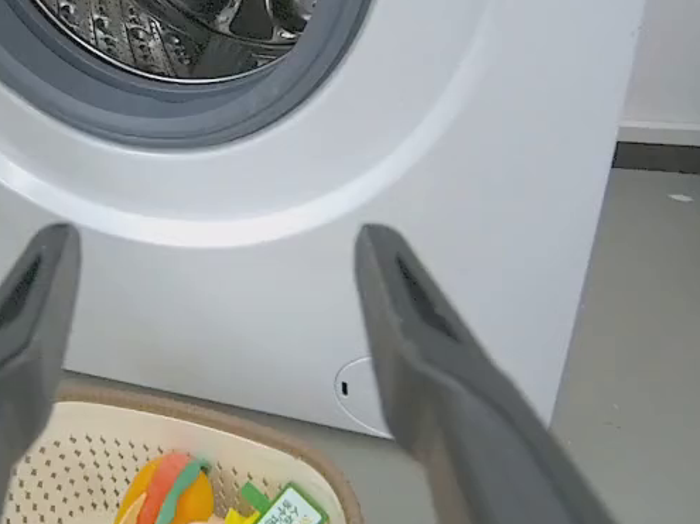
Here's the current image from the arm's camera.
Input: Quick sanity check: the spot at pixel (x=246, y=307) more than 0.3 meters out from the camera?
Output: Yes
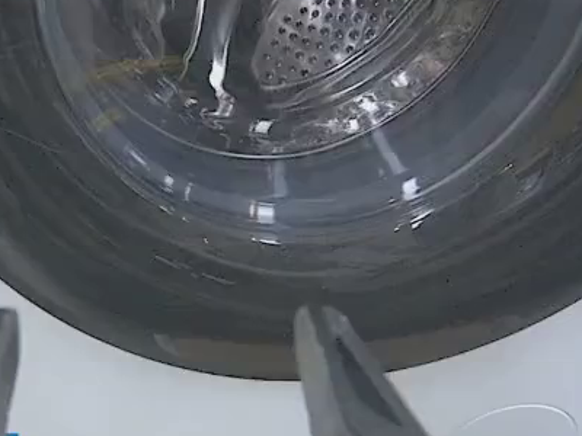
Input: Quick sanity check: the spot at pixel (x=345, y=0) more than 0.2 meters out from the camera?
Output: Yes
